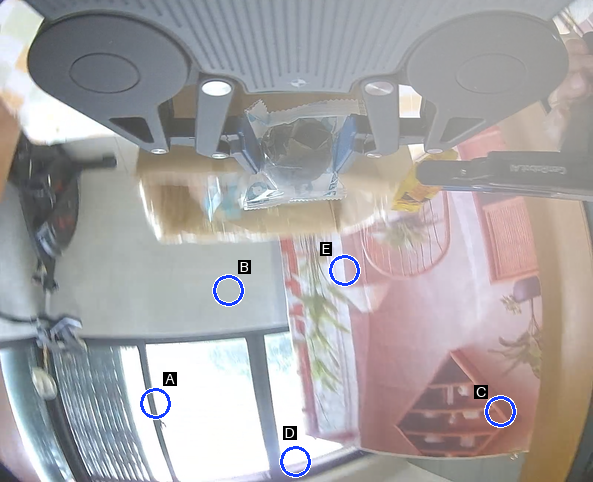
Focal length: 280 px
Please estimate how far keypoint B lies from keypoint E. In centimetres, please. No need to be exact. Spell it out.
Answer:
Seventy centimetres.
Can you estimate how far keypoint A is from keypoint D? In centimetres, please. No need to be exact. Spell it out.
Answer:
One hundred ten centimetres.
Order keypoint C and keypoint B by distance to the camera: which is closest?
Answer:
Keypoint C.
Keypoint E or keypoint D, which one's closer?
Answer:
Keypoint E.
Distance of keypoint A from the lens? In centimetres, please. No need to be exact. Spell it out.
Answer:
One hundred thirty-three centimetres.
